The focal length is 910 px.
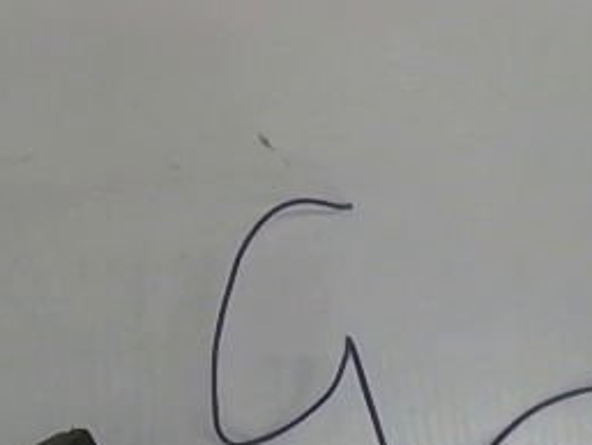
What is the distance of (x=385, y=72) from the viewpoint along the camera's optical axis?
0.34 m

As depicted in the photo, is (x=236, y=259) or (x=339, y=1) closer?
(x=236, y=259)

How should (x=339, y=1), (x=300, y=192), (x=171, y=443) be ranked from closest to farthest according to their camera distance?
(x=171, y=443) → (x=300, y=192) → (x=339, y=1)

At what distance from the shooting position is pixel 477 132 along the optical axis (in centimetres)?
33.3

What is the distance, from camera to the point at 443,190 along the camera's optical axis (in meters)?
0.33

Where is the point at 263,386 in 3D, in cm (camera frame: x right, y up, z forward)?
(-1.1, -5.5, 30.1)

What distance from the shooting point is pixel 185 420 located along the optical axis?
0.974ft

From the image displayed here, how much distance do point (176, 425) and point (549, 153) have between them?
0.17 meters

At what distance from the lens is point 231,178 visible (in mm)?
324

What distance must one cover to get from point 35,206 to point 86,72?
5.2 centimetres

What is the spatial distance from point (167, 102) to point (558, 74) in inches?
5.70

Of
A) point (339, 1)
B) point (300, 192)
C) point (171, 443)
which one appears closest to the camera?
point (171, 443)

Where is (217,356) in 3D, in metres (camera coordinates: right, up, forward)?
(-0.026, -0.045, 0.303)

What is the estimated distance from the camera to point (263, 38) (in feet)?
1.12

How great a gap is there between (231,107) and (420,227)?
7.9 cm

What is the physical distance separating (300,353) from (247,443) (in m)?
0.04

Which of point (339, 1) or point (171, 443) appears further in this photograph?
point (339, 1)

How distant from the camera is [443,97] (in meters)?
0.34

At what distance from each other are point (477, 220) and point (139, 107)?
12.6cm

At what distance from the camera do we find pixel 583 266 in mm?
319

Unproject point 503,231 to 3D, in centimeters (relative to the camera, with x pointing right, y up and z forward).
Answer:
(7.4, -0.3, 32.2)

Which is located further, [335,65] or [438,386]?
[335,65]

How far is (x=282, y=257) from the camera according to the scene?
1.036 ft
